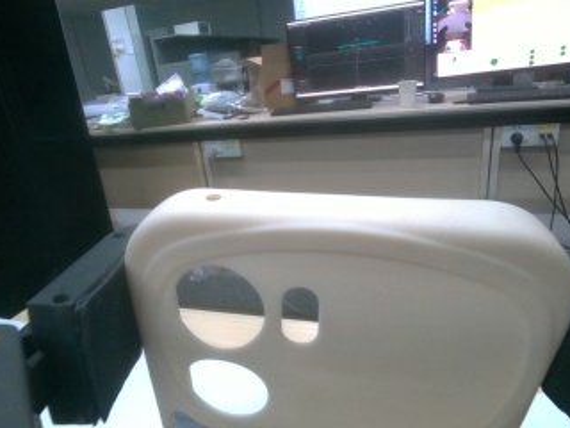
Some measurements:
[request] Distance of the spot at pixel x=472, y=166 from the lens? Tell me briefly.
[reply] From the viewpoint of this photo, the spot at pixel x=472, y=166 is 148.9 centimetres away.
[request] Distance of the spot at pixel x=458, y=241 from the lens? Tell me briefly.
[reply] From the viewpoint of this photo, the spot at pixel x=458, y=241 is 6.5 centimetres away.
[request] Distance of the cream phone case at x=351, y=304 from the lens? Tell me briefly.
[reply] From the viewpoint of this photo, the cream phone case at x=351, y=304 is 7.2 centimetres away.
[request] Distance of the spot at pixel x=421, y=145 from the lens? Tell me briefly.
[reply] From the viewpoint of this photo, the spot at pixel x=421, y=145 is 151.8 centimetres away.
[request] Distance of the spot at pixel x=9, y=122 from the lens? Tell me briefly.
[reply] From the viewpoint of this photo, the spot at pixel x=9, y=122 is 129.0 centimetres away.
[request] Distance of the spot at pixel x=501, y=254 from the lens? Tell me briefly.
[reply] From the viewpoint of this photo, the spot at pixel x=501, y=254 is 6.5 centimetres away.
